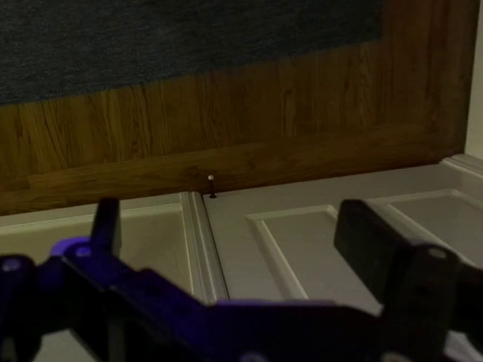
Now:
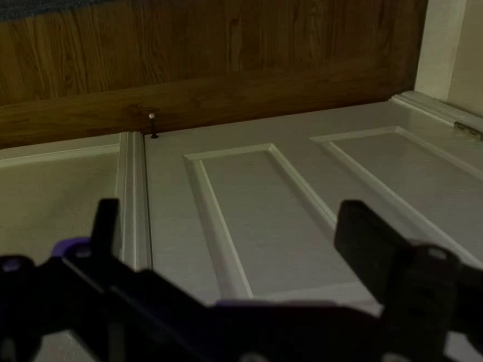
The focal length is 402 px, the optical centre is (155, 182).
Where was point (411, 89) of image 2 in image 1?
[461, 152]
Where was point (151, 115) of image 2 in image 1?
[210, 176]
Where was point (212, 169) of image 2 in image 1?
[276, 229]
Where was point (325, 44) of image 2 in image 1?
[374, 111]
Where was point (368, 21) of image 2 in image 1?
[415, 90]
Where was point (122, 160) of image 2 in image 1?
[186, 218]
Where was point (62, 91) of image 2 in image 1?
[128, 155]
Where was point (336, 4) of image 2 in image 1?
[384, 75]
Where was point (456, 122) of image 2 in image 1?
out of view
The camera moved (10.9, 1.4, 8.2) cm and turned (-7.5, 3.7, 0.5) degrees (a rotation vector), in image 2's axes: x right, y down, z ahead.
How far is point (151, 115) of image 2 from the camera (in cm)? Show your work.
Match in image 1: (210, 176)
Lens distortion: small
With the camera's turn undone = (210, 176) rotated by (7.5, -3.7, -0.5) degrees = (184, 123)
Shift in x = 184 - 151 = 33 px
Pixels from centre = 184 - 155 = 29 px
Depth = (focal length * move right - pixels from centre * move ahead) / shift = (402 * 10.9 - 29 * 8.2) / 33 = (4381.8 - 237.8) / 33 = 4144 / 33 = 125.6 cm
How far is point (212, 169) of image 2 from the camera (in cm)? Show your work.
Match in image 1: (276, 229)
Lens distortion: small
With the camera's turn undone = (276, 229) rotated by (7.5, -3.7, -0.5) degrees = (248, 175)
Shift in x = 248 - 212 = 36 px
Pixels from centre = 248 - 155 = 93 px
Depth = (focal length * move right - pixels from centre * move ahead) / shift = (402 * 10.9 - 93 * 8.2) / 36 = (4381.8 - 762.6) / 36 = 3619.2 / 36 = 100.5 cm
